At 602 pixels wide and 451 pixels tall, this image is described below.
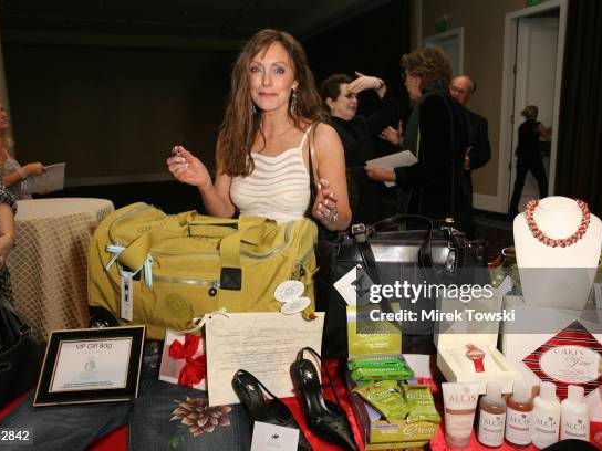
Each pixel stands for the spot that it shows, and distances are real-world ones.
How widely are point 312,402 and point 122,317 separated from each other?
0.53 m

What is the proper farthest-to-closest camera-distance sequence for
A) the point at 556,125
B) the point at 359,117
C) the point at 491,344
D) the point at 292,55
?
the point at 556,125 > the point at 359,117 > the point at 292,55 > the point at 491,344

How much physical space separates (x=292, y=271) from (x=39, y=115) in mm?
11392

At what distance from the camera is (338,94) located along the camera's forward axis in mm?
2508

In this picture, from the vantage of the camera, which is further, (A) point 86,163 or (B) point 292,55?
(A) point 86,163

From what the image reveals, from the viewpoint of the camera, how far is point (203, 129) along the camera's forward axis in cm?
1223

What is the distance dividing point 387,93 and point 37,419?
2.24 m

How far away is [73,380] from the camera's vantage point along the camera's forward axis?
3.27 feet

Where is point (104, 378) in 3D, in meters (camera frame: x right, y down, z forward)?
(-0.41, 0.32, 1.00)

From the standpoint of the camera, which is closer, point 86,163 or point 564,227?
point 564,227

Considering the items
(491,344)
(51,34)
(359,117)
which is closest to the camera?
(491,344)

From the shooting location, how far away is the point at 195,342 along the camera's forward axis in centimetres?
103

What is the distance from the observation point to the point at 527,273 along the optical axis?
1060mm

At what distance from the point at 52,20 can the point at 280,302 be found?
10311mm

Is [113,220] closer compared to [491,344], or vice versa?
[491,344]

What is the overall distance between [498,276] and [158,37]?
37.2ft

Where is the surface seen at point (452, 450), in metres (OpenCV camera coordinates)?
(0.26, 0.39, 0.84)

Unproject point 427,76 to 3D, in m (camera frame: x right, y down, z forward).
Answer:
(0.63, -0.74, 2.39)

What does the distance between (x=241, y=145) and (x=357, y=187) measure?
911 mm

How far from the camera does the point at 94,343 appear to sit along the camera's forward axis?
104cm

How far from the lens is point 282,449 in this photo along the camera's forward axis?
2.75ft

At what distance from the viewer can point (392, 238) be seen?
1099 millimetres

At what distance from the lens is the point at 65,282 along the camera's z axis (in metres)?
2.40
